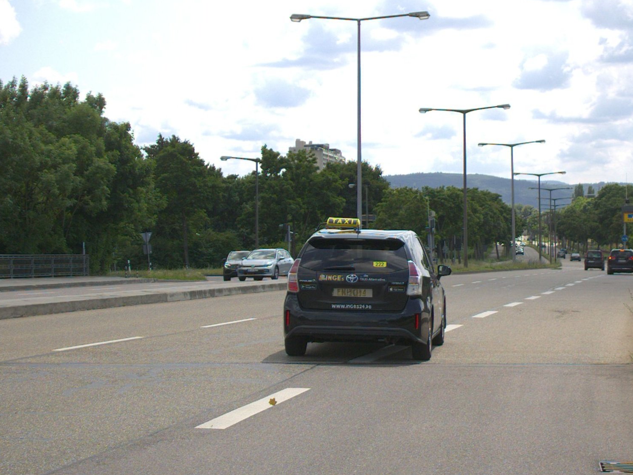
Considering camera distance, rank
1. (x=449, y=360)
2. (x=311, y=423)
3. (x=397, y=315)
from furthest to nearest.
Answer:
1. (x=449, y=360)
2. (x=397, y=315)
3. (x=311, y=423)

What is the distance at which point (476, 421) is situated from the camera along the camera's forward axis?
12023 mm

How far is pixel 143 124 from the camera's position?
74555mm

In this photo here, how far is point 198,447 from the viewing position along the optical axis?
410 inches

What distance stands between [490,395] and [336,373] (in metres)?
2.51

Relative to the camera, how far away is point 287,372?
52.5 feet

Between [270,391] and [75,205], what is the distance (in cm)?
5319

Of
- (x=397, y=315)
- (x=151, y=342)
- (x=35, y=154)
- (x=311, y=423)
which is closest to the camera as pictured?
(x=311, y=423)

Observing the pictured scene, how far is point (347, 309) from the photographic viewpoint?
1621 cm

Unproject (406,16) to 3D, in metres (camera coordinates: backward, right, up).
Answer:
(-57.15, 3.53, 8.62)

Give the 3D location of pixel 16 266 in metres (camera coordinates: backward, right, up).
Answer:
(-64.20, -13.25, -1.25)

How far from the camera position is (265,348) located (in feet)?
62.3

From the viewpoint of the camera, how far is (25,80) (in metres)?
73.3

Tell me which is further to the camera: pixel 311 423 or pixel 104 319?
pixel 104 319

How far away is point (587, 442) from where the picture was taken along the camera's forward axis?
10.9m

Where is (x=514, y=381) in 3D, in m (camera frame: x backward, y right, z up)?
(-15.16, 2.06, -1.49)

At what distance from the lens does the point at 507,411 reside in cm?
1269

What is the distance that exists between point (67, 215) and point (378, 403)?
187 feet

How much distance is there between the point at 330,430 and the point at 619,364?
706cm

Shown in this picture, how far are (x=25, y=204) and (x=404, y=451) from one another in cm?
5412

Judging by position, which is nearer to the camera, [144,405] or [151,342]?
[144,405]

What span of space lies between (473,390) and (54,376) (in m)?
4.23
